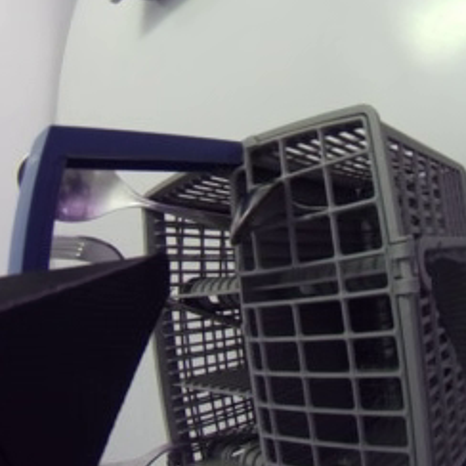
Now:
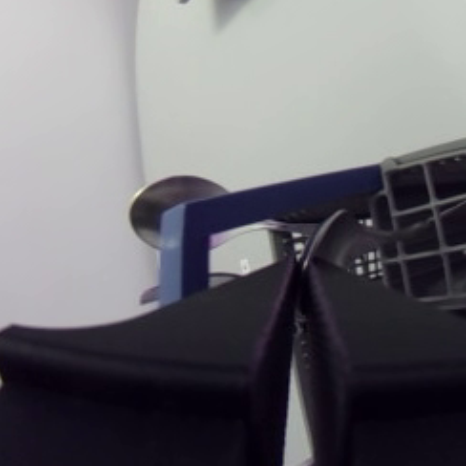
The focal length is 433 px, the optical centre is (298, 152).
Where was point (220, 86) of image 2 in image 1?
[135, 89]
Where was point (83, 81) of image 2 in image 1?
[10, 68]
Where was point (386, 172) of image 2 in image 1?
[247, 148]
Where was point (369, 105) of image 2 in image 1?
[266, 116]
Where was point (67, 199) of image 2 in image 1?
out of view
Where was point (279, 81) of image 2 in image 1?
[189, 87]
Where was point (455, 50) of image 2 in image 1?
[353, 69]
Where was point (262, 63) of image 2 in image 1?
[176, 70]
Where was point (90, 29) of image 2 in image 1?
[26, 19]
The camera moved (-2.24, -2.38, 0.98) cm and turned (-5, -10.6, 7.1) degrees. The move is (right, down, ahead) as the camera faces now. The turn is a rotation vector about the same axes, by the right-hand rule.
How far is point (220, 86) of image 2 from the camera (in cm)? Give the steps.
Match in image 1: (135, 89)
Lens distortion: too large to triangulate
Depth ≈ 50.8 cm
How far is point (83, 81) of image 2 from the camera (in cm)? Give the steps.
Match in image 1: (10, 68)
Lens distortion: too large to triangulate
Depth ≈ 70.8 cm
